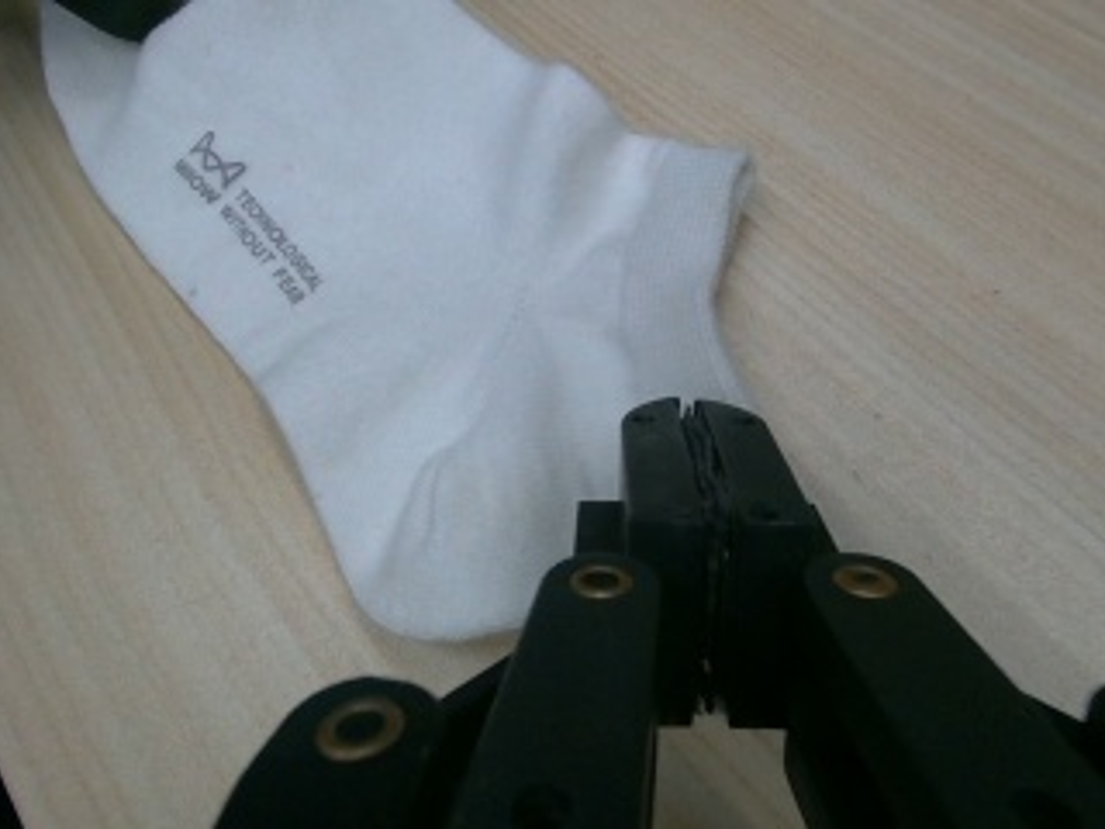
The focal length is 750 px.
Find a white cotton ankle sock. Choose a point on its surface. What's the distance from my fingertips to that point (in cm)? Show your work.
Where the fingertips would meet: at (679, 457), depth ≈ 11.2 cm
White cotton ankle sock: at (440, 250), depth ≈ 13.5 cm
Ahead = object depth - fingertip depth = 13.5 - 11.2 = 2.3 cm
Right of the fingertips ≈ -4.1 cm
Down from the fingertips ≈ -3.6 cm
Distance = √(ahead² + right² + down²) = √(2.3² + (-4.1)² + (-3.6)²) = 5.9 cm
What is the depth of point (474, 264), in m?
0.132
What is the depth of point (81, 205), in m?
0.152
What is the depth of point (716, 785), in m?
0.100
